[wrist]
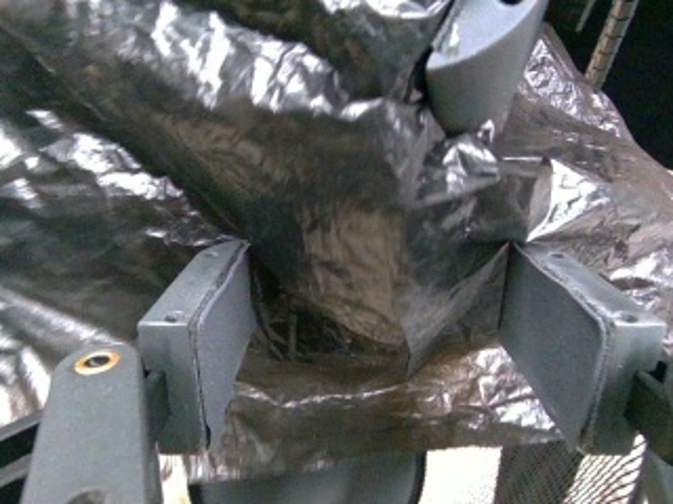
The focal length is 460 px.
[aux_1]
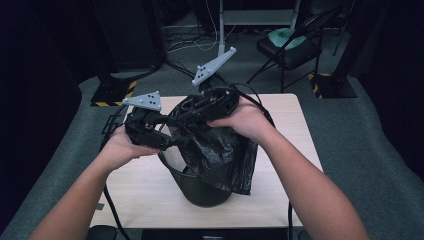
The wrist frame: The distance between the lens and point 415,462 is 37.5 cm.
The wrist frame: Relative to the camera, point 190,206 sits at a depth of 11.0 cm.
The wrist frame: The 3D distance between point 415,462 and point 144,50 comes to 37.4 cm.
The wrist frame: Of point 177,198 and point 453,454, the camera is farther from point 453,454.
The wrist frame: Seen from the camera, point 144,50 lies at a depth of 8.5 cm.
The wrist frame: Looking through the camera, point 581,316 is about 7.4 cm away.
